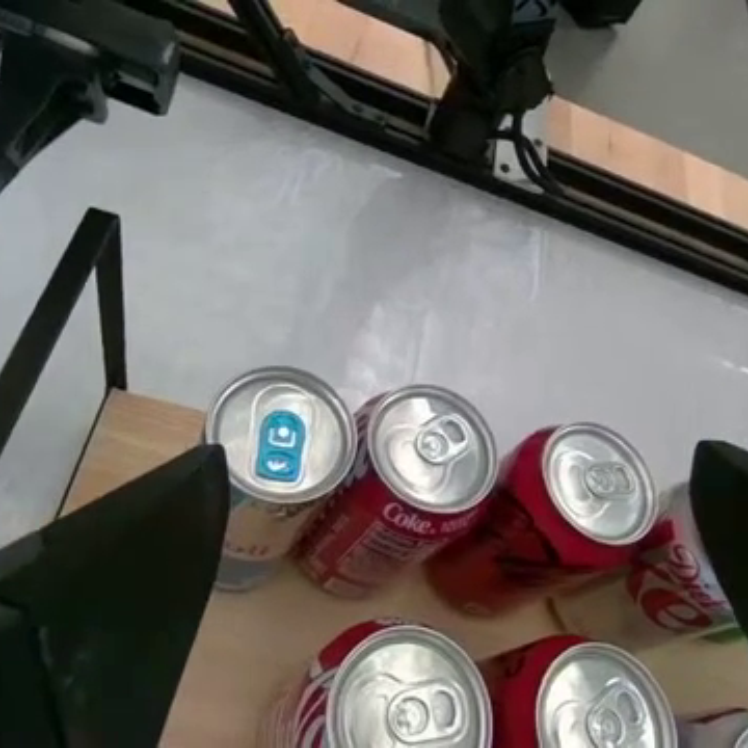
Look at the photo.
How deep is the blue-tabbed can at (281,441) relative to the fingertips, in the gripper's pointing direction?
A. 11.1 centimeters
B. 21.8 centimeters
A.
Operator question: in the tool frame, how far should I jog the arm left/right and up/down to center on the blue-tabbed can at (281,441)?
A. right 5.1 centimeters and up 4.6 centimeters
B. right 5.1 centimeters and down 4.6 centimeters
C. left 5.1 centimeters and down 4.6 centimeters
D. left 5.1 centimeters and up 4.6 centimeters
C.
